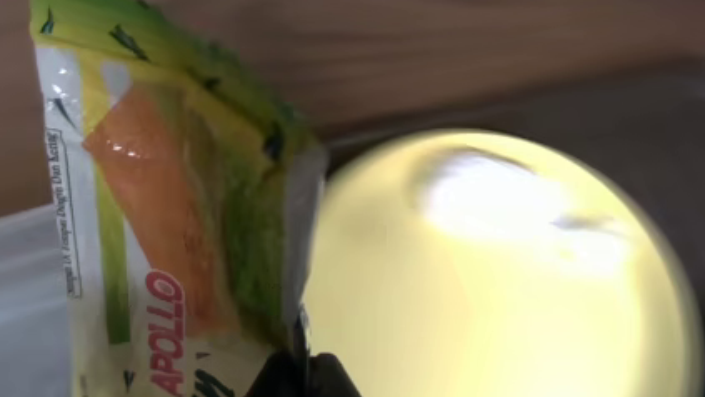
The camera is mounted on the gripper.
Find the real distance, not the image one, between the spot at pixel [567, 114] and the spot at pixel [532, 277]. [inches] Estimated: 3.8 in.
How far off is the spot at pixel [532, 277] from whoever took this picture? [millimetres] Depth: 284 mm.
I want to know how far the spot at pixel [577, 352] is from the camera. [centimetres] It's 27.5 cm away.
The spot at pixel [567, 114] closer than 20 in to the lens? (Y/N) Y
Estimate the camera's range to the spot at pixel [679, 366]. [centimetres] 25.7 cm or so.
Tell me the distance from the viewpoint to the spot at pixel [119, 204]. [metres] Looks like 0.095 m.
